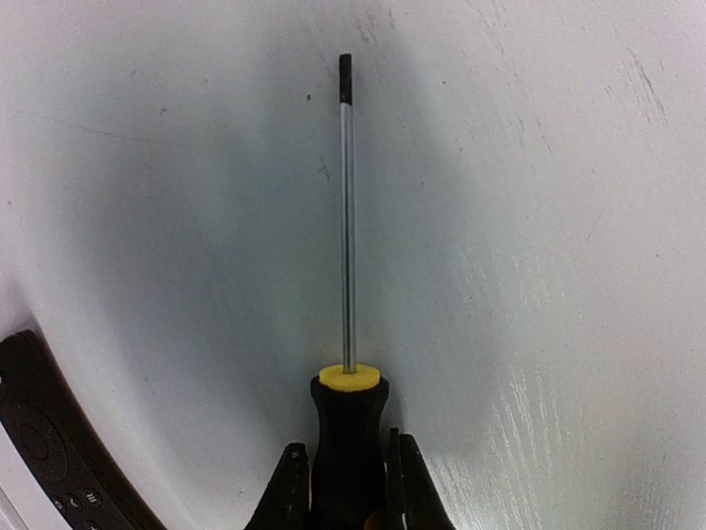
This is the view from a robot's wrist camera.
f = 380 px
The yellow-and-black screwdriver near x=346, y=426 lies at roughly 8.3 centimeters from the camera.
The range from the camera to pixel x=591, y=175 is 8.5 centimeters.
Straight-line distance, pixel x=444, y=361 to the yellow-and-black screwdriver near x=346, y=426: 2.9 centimeters.
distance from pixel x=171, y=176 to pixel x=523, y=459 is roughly 12.7 centimeters
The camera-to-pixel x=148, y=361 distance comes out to 9.6 centimeters.
